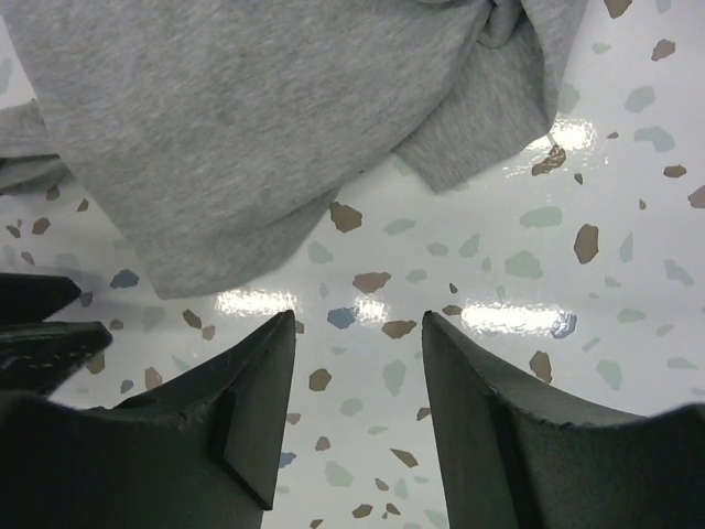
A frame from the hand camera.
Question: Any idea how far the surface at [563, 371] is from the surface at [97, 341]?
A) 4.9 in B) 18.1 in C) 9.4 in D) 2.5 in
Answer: C)

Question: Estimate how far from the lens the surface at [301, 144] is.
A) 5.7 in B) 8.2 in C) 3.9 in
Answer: B)

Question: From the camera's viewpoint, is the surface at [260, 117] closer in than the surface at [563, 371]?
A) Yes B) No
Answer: A)

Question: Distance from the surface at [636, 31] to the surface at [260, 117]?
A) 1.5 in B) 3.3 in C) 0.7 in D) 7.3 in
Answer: D)

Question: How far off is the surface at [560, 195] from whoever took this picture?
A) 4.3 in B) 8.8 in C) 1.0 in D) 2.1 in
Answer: B)

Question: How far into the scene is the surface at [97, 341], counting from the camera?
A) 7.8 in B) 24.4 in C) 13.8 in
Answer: A)

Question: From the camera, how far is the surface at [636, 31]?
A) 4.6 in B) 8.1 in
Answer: B)

